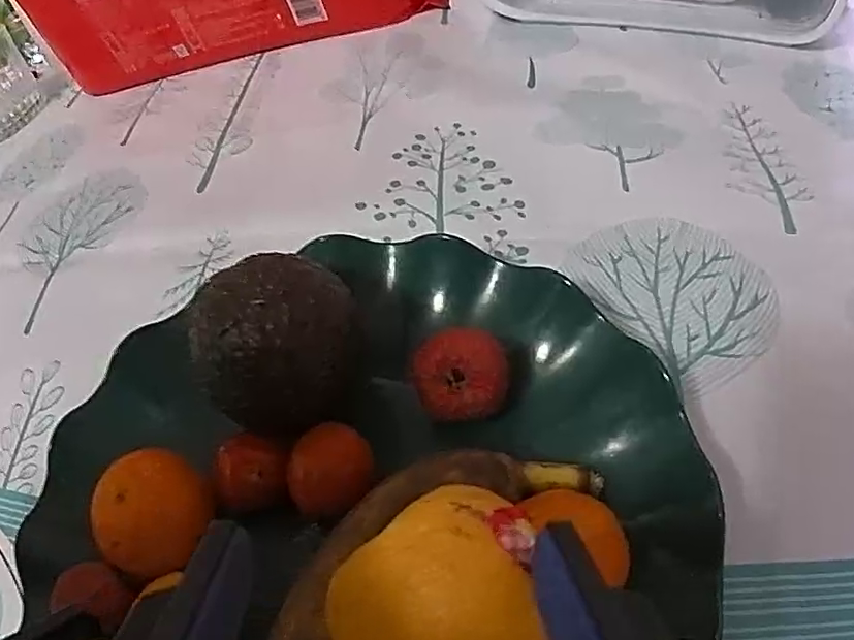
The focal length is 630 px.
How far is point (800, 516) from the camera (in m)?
0.177
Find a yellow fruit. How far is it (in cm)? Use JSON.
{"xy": [431, 616], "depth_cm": 11.9}
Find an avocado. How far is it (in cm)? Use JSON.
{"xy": [276, 342], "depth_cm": 19.3}
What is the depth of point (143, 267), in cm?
30.9
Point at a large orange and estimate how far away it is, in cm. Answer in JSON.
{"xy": [150, 505], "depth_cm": 19.0}
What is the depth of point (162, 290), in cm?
29.6
